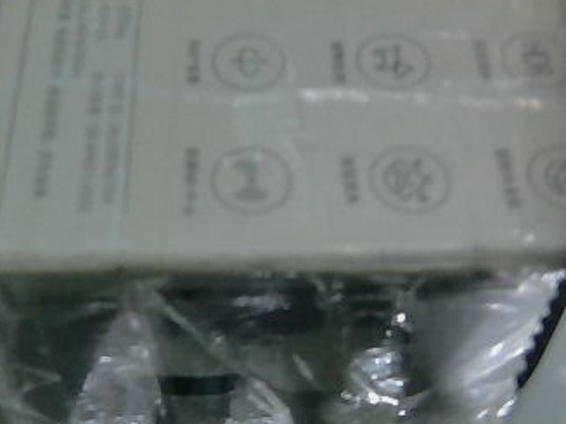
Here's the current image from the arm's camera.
What's the distance to the spot at (180, 70) from the camera position? I need it in m. Answer: 0.166 m
distance camera the box near (203, 63)
I need it in m. Answer: 0.167 m
What's the range from the camera to the spot at (468, 393)? I need it in m. Answer: 0.203 m
Find the distance between the spot at (92, 196) and the camera. I need it in m. Answer: 0.150 m
What's the distance from my viewpoint to the spot at (359, 295)? I need it in m. Answer: 0.157 m
